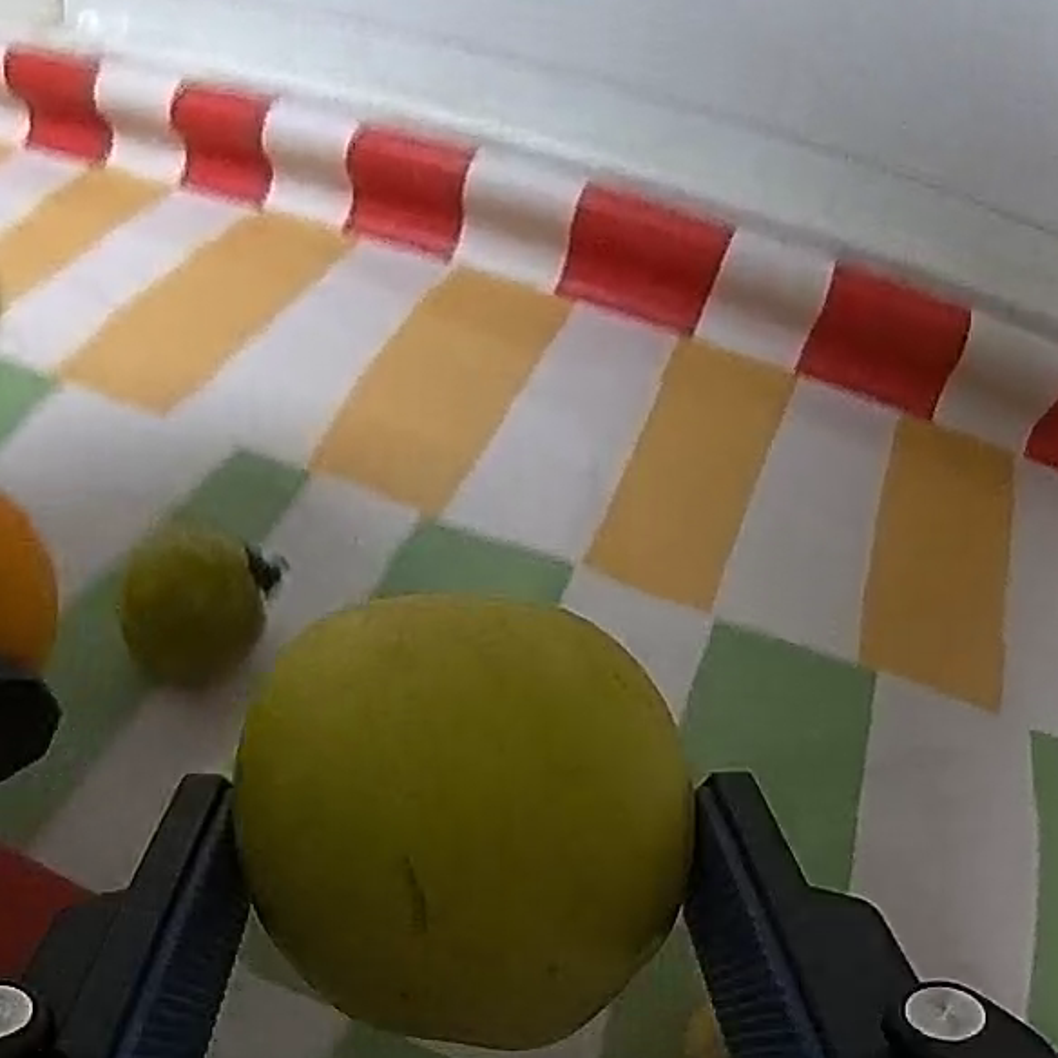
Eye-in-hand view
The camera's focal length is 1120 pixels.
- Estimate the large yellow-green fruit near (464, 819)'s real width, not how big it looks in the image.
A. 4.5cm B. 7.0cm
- A
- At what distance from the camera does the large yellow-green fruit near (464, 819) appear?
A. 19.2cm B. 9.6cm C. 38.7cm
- B
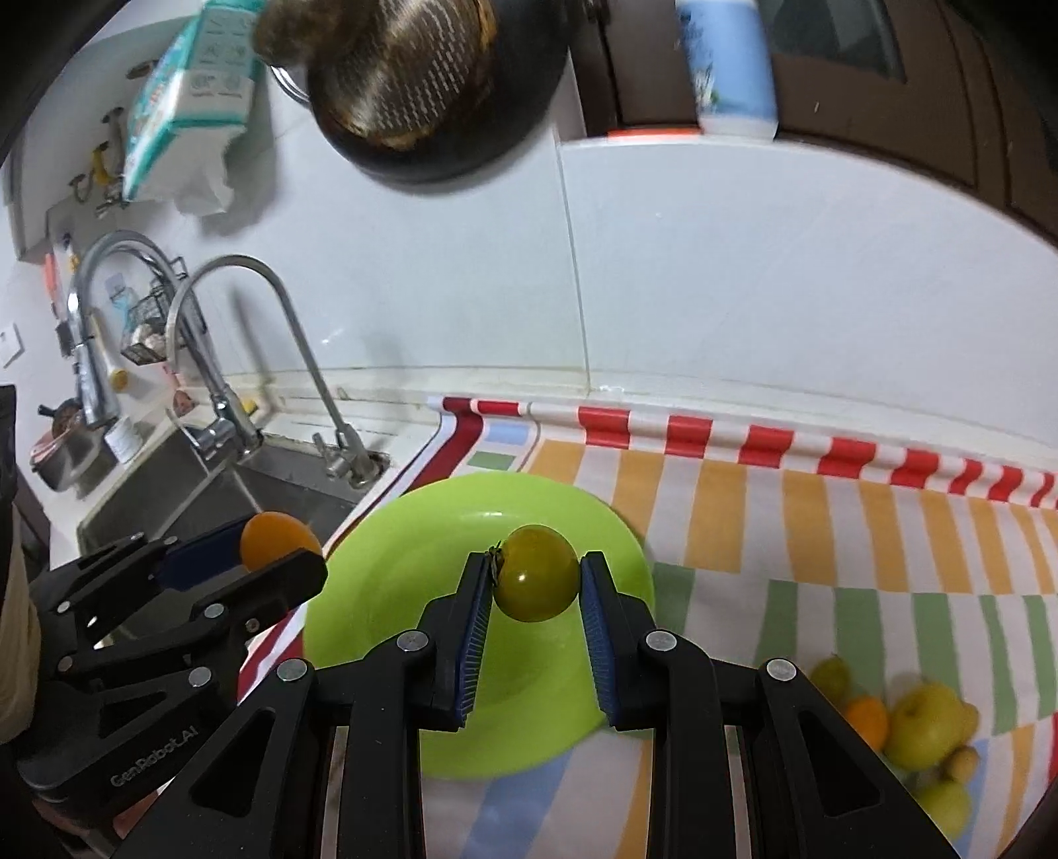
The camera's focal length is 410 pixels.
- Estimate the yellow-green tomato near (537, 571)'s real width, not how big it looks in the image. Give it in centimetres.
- 2.3cm
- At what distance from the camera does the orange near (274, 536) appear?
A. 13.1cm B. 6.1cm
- A
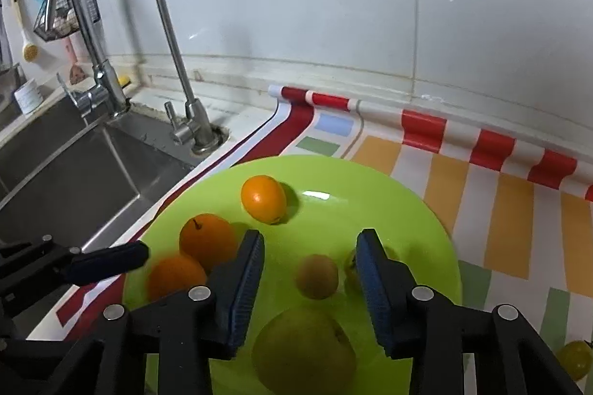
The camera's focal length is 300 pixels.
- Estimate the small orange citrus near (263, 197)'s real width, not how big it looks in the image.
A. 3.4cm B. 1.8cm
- A
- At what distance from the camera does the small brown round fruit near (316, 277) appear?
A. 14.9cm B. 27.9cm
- A
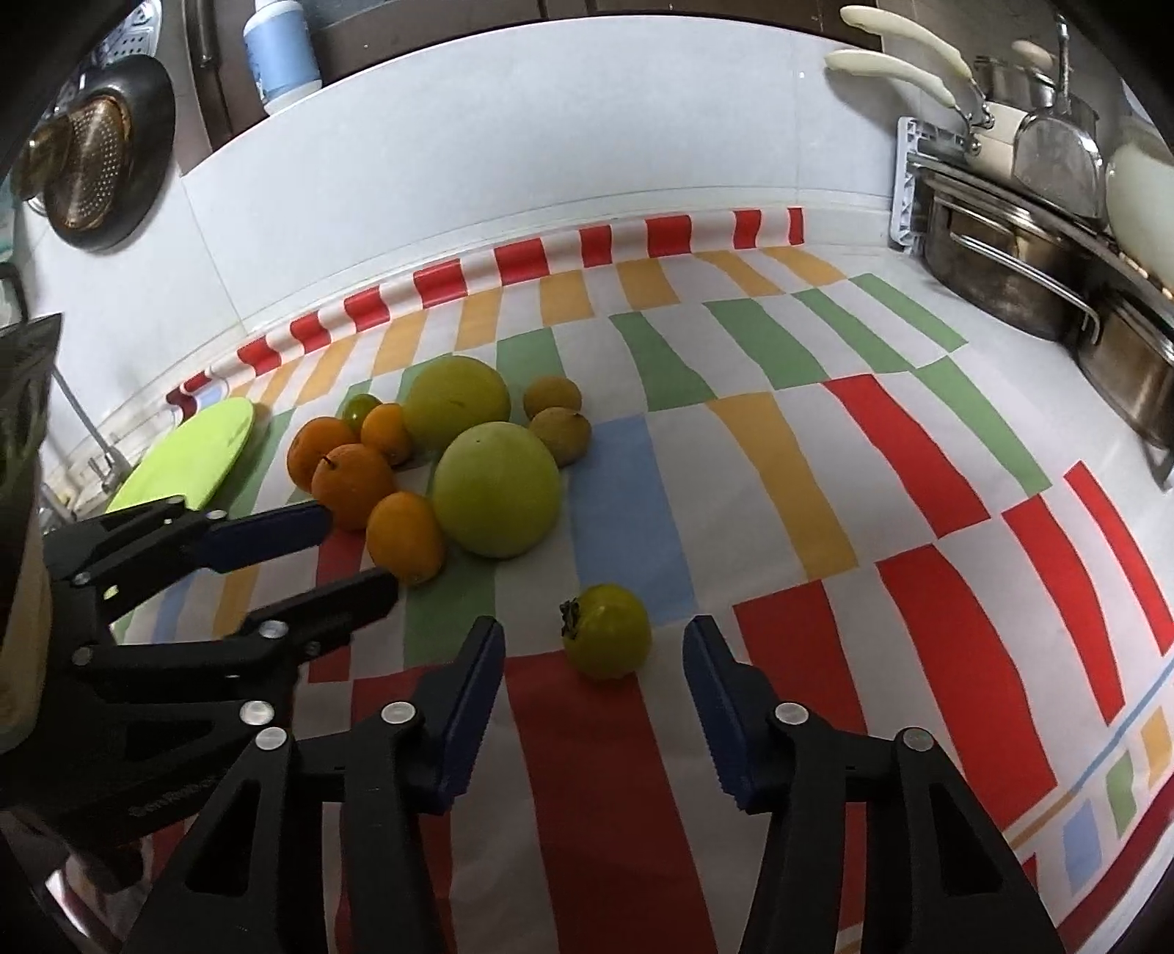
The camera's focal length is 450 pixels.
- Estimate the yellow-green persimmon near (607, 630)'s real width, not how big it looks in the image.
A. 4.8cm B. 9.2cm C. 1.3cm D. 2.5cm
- D
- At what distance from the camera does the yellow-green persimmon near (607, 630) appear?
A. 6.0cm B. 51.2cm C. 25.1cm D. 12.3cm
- D
